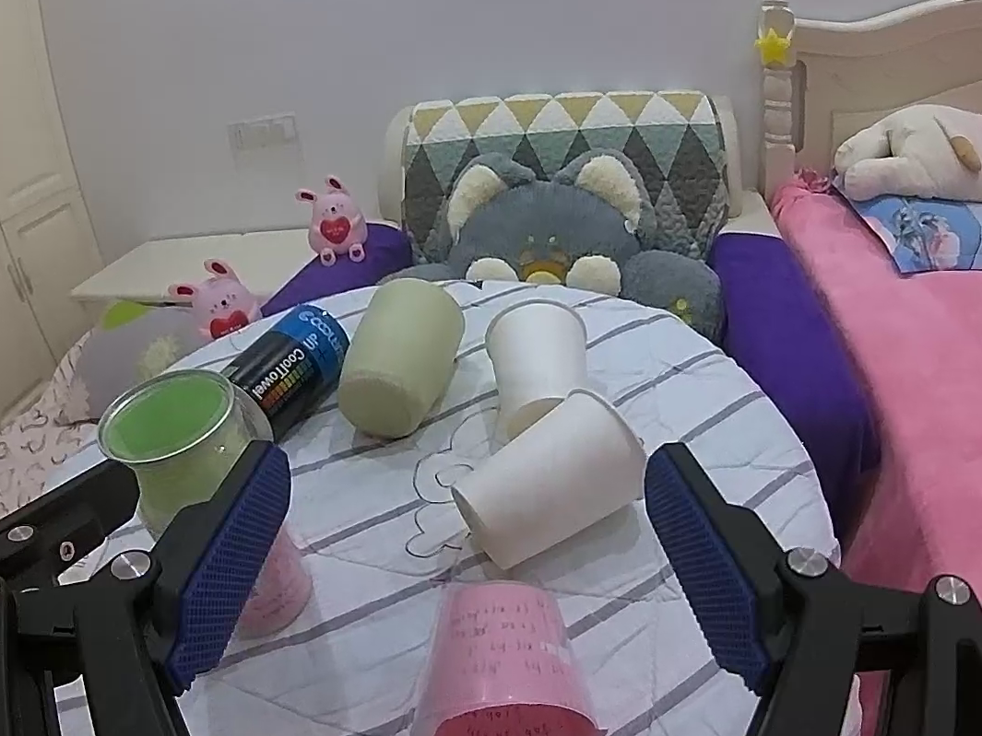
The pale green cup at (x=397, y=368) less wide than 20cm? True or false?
True
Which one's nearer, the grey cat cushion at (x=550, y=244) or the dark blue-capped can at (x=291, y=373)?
The dark blue-capped can
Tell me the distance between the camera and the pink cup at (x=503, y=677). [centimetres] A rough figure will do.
About 17cm
